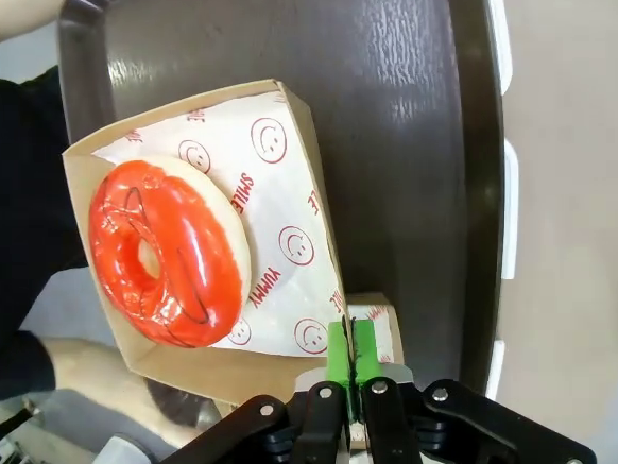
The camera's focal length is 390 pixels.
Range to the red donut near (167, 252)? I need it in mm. It's about 144 millimeters away.
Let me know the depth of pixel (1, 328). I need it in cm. Pixel (1, 328) sits about 35.3 centimeters away.
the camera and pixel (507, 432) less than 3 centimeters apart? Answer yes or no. no
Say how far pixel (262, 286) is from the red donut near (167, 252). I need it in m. Around 0.047 meters, point to point.
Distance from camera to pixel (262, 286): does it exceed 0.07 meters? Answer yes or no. yes
